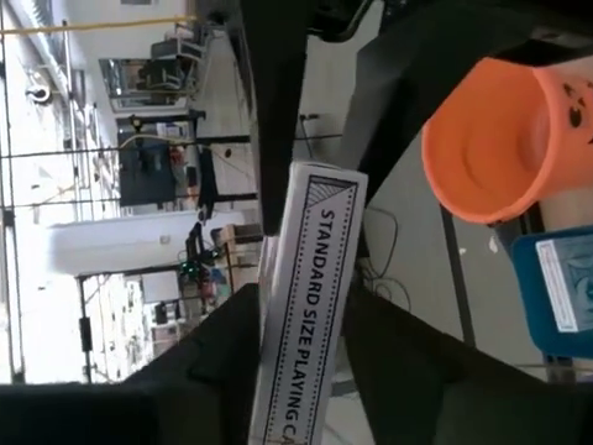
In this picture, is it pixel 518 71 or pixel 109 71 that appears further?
pixel 109 71

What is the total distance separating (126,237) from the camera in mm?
3740

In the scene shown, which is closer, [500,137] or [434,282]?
[500,137]

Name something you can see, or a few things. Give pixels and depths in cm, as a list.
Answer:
- teal box (586,292): 41.5 cm

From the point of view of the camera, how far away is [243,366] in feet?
0.243

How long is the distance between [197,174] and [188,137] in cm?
35.9

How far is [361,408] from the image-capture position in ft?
9.403

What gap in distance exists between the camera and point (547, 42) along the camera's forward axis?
14.0 cm

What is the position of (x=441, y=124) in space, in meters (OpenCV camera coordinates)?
(0.163, -0.112, 0.471)

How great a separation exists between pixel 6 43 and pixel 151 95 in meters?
1.559

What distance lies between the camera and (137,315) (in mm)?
3915

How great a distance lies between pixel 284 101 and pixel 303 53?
0.013 m

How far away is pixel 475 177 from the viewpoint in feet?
1.575

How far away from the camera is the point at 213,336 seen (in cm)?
7.2

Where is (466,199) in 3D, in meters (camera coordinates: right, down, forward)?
(0.184, -0.025, 0.456)

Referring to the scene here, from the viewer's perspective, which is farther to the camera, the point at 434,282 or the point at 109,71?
the point at 109,71

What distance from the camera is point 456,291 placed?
72.95 inches

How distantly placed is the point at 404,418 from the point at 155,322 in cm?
402.6
